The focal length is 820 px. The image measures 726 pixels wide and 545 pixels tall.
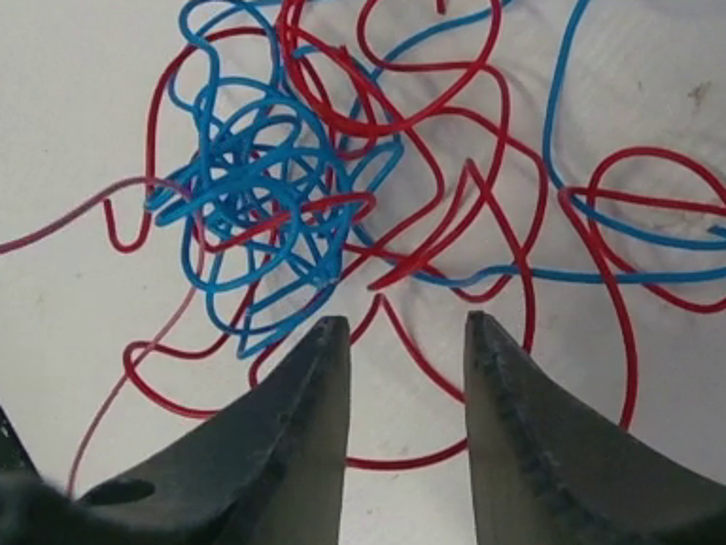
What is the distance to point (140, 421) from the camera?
265mm

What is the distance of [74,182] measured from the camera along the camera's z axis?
11.02 inches

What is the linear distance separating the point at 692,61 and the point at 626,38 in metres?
0.016

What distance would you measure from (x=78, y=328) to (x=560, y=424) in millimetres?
224

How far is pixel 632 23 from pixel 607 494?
138 millimetres

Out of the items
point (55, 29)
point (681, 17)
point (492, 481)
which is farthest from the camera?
point (55, 29)

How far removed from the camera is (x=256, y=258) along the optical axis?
9.27 inches

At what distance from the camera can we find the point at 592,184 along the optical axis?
0.182 metres

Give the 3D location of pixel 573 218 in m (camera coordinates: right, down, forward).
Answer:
(0.049, -0.013, 0.186)

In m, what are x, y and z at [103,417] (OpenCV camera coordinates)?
(-0.085, 0.047, 0.274)

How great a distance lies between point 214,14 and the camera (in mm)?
244

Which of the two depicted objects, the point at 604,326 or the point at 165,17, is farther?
the point at 165,17

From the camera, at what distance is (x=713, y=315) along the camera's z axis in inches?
6.70

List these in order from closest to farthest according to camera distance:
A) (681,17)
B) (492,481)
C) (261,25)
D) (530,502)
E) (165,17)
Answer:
(530,502) < (492,481) < (681,17) < (261,25) < (165,17)

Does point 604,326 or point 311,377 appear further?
point 604,326

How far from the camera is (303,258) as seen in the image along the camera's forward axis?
0.222 meters

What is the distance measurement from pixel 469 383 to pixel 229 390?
12.7 cm

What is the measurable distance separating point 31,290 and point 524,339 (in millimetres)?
185

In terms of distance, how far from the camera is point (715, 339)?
0.170 metres

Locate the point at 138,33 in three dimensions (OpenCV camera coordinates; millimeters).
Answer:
(-72, -77, 261)

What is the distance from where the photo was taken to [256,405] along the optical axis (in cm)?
10.0

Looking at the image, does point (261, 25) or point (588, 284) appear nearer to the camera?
point (588, 284)
